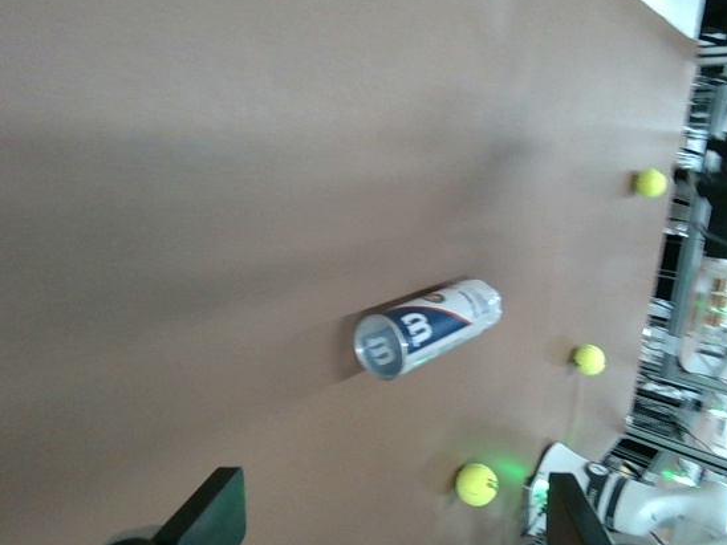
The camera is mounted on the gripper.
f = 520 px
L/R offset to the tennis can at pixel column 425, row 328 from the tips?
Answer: Right: 5 millimeters.
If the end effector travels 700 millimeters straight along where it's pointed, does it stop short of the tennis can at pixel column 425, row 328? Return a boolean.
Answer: False
